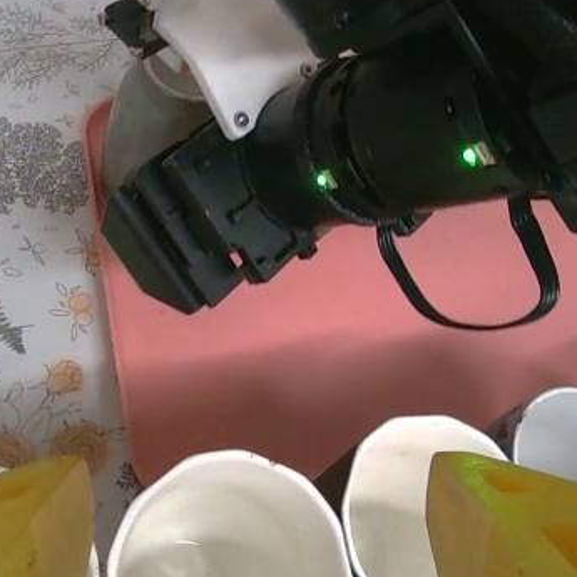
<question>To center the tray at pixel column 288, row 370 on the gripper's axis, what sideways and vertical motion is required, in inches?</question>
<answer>right: 0.8 inches, then down: 6.2 inches</answer>
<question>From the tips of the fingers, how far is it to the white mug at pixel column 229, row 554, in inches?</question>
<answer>approx. 9.0 inches</answer>
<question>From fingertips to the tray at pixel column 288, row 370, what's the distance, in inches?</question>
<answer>approx. 11.3 inches</answer>
